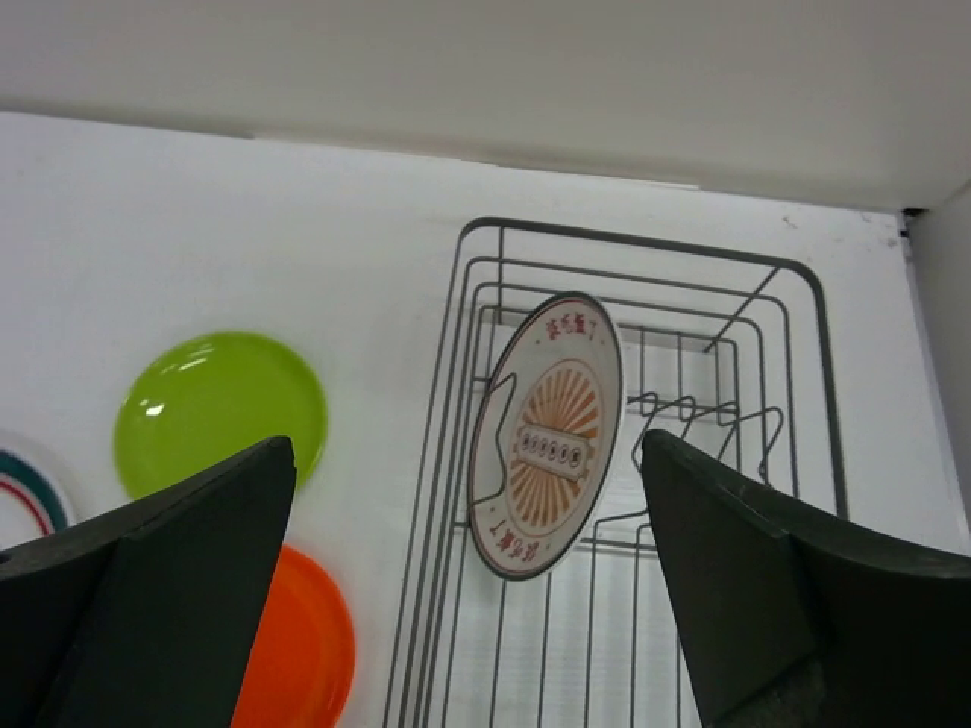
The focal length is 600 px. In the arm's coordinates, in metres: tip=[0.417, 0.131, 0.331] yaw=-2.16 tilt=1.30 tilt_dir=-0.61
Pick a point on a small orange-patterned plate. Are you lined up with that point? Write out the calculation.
Small orange-patterned plate: at (546, 433)
Going straight down, the gripper lands at: (455, 570)
Offset right in the image: about 0.055 m
Offset up in the image: about 0.071 m
Image right, in the arm's axes = (cos(yaw), sin(yaw)) = (cos(-2.16), sin(-2.16)) = (-0.556, -0.831)
Image up, in the arm's axes = (-sin(yaw), cos(yaw)) = (0.831, -0.556)
Move = offset right * image right + offset up * image up = 0.055 * (-0.556, -0.831) + 0.071 * (0.831, -0.556) = (0.028, -0.085) m
New position = tip + move = (0.417, 0.131) + (0.028, -0.085) = (0.445, 0.046) m
Distance to move = sqrt(0.028^2 + (-0.085)^2) = 0.089 m
Lined up (within 0.02 m)? 0.089 >= 0.02, so no
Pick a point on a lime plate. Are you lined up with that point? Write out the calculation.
Lime plate: at (220, 408)
Going straight down, the gripper lands at: (455, 570)
Offset right in the image: about -0.177 m
Offset up in the image: about 0.114 m
Image right, in the arm's axes = (cos(yaw), sin(yaw)) = (cos(-2.16), sin(-2.16)) = (-0.556, -0.831)
Image up, in the arm's axes = (-sin(yaw), cos(yaw)) = (0.831, -0.556)
Move = offset right * image right + offset up * image up = -0.177 * (-0.556, -0.831) + 0.114 * (0.831, -0.556) = (0.193, 0.084) m
New position = tip + move = (0.417, 0.131) + (0.193, 0.084) = (0.610, 0.215) m
Distance to move = sqrt(0.193^2 + 0.084^2) = 0.210 m
Lined up (within 0.02 m)? 0.210 >= 0.02, so no
